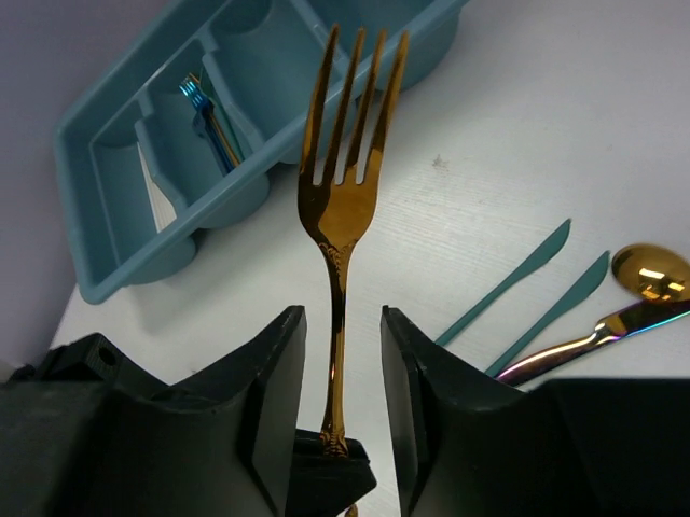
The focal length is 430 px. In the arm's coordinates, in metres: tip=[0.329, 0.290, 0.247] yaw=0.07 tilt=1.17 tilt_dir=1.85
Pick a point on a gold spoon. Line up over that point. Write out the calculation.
Gold spoon: at (654, 274)
Going straight down, the gripper lands at: (473, 349)
Error right in the image ≈ 0.135 m
Error up in the image ≈ 0.050 m
Image right, in the arm's axes = (cos(yaw), sin(yaw)) = (cos(0.07), sin(0.07)) = (0.998, 0.070)
Image up, in the arm's axes = (-sin(yaw), cos(yaw)) = (-0.070, 0.998)
Move = error right · image right + error up · image up = 0.135 · (0.998, 0.070) + 0.050 · (-0.070, 0.998) = (0.131, 0.059) m
Goal = tip + move = (0.329, 0.290) + (0.131, 0.059) = (0.460, 0.349) m
Length of the move = √(0.131² + 0.059²) = 0.144 m
Lined up already (within 0.02 m)? 0.144 ≥ 0.02, so no
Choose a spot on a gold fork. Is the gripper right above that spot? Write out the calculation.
Gold fork: at (336, 212)
Going straight down, the gripper lands at: (473, 349)
Error right in the image ≈ 0.007 m (measured in the arm's xy plane; from this camera angle, the point appears left of the landing spot)
Error up in the image ≈ 0.032 m
Image right, in the arm's axes = (cos(yaw), sin(yaw)) = (cos(0.07), sin(0.07)) = (0.998, 0.070)
Image up, in the arm's axes = (-sin(yaw), cos(yaw)) = (-0.070, 0.998)
Move = error right · image right + error up · image up = 0.007 · (0.998, 0.070) + 0.032 · (-0.070, 0.998) = (0.005, 0.032) m
Goal = tip + move = (0.329, 0.290) + (0.005, 0.032) = (0.334, 0.322) m
Length of the move = √(0.005² + 0.032²) = 0.032 m
Lined up (within 0.02 m)? 0.032 ≥ 0.02, so no
